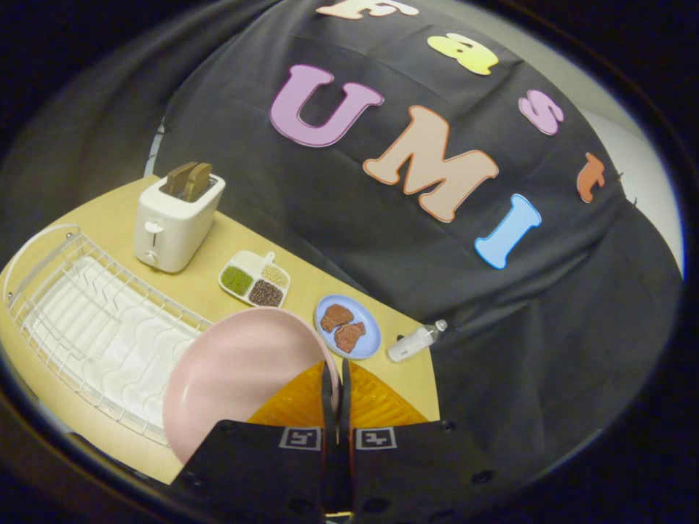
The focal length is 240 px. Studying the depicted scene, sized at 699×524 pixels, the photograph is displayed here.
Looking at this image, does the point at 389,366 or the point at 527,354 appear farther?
the point at 527,354

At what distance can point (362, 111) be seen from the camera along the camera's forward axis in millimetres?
576

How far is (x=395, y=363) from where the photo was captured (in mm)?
625

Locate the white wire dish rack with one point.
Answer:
[102,327]

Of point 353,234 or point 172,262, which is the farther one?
point 353,234

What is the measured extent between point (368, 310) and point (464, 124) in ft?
2.42

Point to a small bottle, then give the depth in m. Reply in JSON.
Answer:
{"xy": [414, 340], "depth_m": 0.578}

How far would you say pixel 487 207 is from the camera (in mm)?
701

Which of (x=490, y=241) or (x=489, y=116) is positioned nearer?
(x=489, y=116)

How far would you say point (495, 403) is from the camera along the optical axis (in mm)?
701

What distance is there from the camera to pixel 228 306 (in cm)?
46.8

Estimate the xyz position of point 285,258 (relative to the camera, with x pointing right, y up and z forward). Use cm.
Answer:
(-19.3, 1.2, 70.5)

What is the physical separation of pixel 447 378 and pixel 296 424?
1229 mm

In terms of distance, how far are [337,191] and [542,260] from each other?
859 millimetres

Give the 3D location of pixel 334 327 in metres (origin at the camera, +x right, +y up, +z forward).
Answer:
(-0.038, -0.194, 0.591)

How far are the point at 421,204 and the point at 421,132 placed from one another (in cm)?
26.9

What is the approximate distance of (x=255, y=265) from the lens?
59.5 centimetres

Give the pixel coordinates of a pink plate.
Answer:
[237,375]

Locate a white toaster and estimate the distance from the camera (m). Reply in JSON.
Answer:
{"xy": [174, 218], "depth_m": 0.331}

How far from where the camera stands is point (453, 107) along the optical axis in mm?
528

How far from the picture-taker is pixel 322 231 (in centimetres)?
82.9
